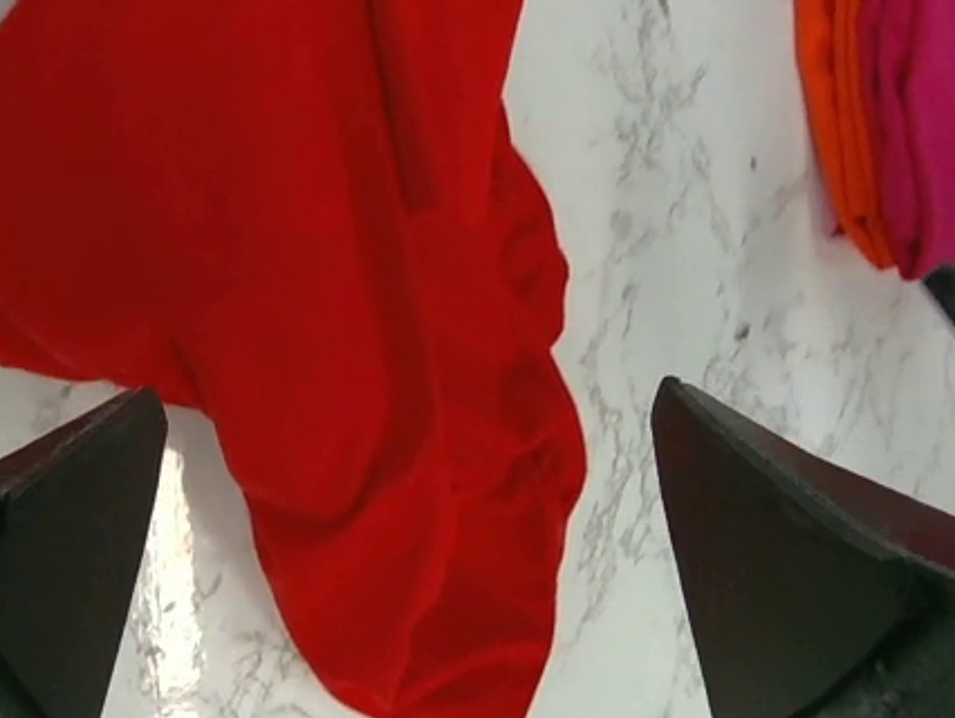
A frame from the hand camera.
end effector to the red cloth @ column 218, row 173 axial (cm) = 8.8
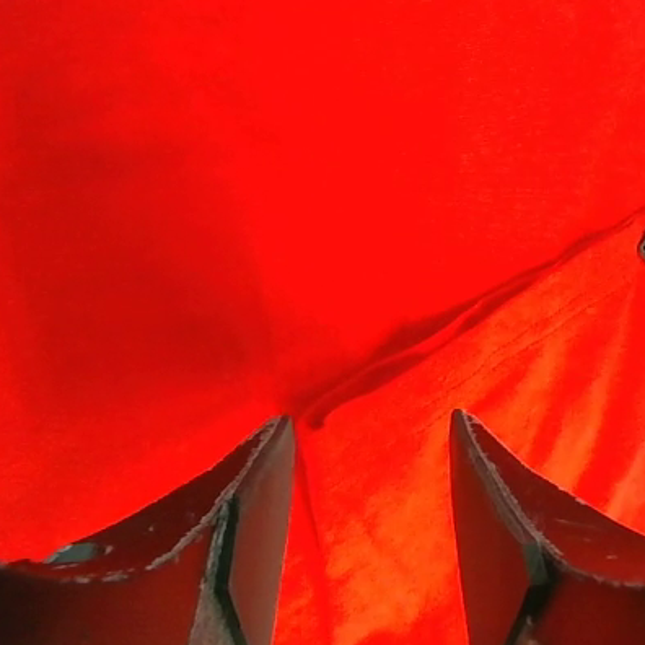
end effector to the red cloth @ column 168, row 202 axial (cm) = 3.2
